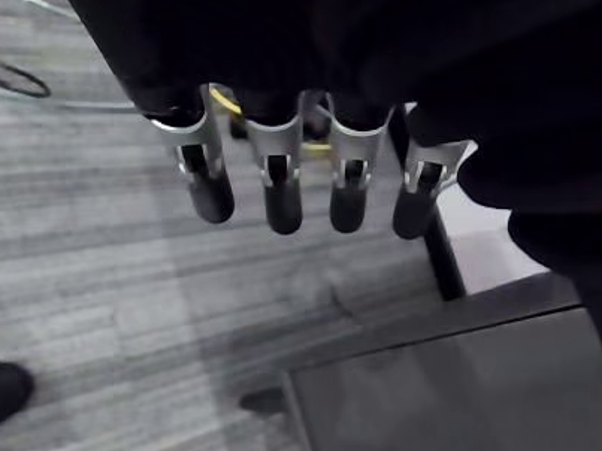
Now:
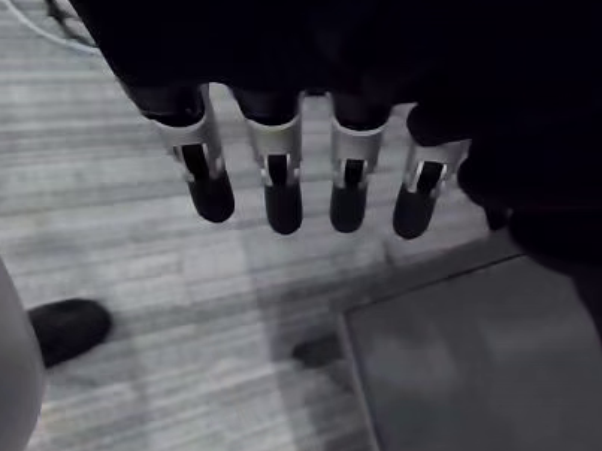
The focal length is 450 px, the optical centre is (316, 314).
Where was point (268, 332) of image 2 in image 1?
[212, 384]
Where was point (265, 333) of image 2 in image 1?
[209, 386]
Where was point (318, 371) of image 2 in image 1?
[268, 422]
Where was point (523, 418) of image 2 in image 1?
out of view
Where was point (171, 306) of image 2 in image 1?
[103, 364]
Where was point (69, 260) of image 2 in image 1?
out of view
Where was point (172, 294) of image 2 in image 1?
[105, 351]
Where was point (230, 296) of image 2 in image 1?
[170, 349]
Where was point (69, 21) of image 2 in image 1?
out of view
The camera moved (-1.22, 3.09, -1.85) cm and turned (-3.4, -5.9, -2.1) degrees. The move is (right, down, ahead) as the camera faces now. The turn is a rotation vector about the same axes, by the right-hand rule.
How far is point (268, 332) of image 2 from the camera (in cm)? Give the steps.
In image 1: (212, 384)
Lens distortion: small
Corrected for the turn = (212, 384) rotated by (3.4, 5.9, 2.1) degrees = (258, 353)
Shift in y = 353 - 332 = 21 px
Pixels from centre = 353 - 314 = 39 px
Depth = (focal length · move down - pixels from centre · move ahead) / shift = (450 · 3.09 - 39 · (-1.85)) / 21 = (1390.5 - (-72.15)) / 21 = 1462.65 / 21 = 69.7 cm
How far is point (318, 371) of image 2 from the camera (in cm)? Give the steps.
In image 1: (268, 422)
Lens distortion: small
Corrected for the turn = (268, 422) rotated by (3.4, 5.9, 2.1) degrees = (311, 393)
Shift in y = 393 - 371 = 22 px
Pixels from centre = 393 - 314 = 79 px
Depth = (focal length · move down - pixels from centre · move ahead) / shift = (450 · 3.09 - 79 · (-1.85)) / 22 = (1390.5 - (-146.15)) / 22 = 1536.65 / 22 = 69.8 cm
